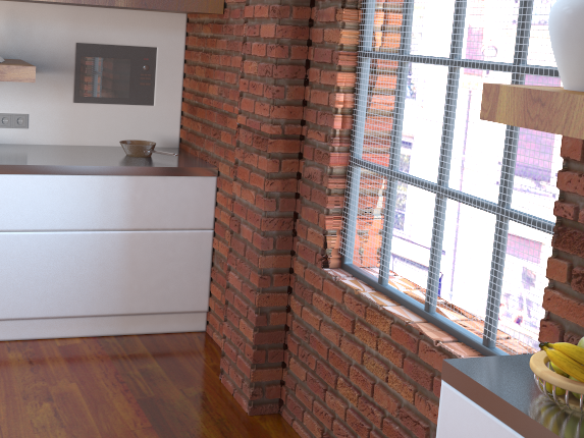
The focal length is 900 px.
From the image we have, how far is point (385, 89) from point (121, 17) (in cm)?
230

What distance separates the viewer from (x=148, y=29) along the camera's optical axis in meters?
4.92

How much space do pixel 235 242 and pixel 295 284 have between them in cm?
38

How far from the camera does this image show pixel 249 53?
370 centimetres

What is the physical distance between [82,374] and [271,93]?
154 centimetres

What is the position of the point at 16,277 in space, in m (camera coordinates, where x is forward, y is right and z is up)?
(4.23, -1.31, -0.28)

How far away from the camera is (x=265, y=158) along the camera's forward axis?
11.6ft

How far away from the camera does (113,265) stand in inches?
173

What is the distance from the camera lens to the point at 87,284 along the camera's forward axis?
437cm

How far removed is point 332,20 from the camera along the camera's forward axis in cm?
328

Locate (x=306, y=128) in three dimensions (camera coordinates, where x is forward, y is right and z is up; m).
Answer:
(3.51, 0.06, 0.35)

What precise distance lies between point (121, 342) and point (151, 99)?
4.66 ft

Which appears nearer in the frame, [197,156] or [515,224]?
[197,156]

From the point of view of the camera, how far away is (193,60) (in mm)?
4896

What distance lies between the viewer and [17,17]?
182 inches

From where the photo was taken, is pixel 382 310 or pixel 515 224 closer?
pixel 382 310

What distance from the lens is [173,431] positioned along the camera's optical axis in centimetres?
353

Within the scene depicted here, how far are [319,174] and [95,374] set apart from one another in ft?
4.71

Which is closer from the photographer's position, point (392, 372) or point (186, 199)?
point (392, 372)

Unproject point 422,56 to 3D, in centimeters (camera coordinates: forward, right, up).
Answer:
(288, 42, 52)

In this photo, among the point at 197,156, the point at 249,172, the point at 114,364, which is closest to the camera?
the point at 249,172

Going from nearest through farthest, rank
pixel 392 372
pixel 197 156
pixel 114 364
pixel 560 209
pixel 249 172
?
pixel 560 209 → pixel 392 372 → pixel 249 172 → pixel 114 364 → pixel 197 156

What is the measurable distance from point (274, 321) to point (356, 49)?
116 cm
